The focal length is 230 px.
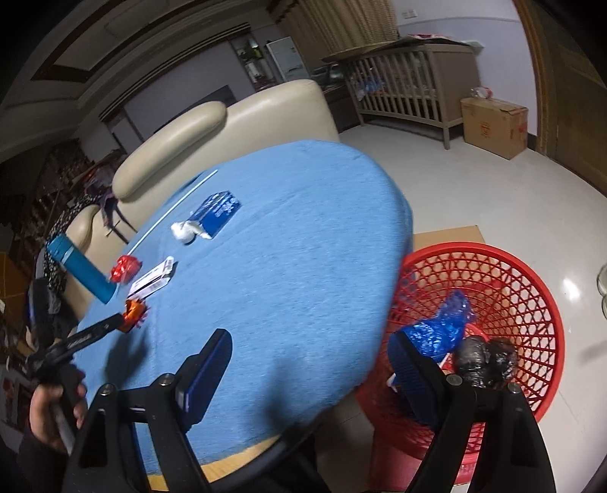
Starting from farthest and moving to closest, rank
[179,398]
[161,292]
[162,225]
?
[162,225], [161,292], [179,398]

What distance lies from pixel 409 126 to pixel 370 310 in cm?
226.8

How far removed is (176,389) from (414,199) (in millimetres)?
1347

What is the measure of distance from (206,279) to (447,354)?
1.113ft

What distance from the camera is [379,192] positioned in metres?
0.282

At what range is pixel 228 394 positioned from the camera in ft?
0.578

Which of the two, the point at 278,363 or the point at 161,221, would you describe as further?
the point at 161,221

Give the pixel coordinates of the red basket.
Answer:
(531,288)

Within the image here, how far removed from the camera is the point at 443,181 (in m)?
1.172

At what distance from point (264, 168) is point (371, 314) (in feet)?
1.489

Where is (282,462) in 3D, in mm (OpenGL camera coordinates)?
(-19, -150, -132)

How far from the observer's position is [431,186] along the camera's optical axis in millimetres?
1182

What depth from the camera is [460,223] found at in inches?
36.87

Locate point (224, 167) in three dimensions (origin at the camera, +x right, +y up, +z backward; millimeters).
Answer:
(-285, 343, -713)

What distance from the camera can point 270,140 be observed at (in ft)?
2.453

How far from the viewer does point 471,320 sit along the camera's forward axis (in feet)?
0.919

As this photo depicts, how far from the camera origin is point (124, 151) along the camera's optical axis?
3.038 meters

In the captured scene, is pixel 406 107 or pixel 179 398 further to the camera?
pixel 406 107
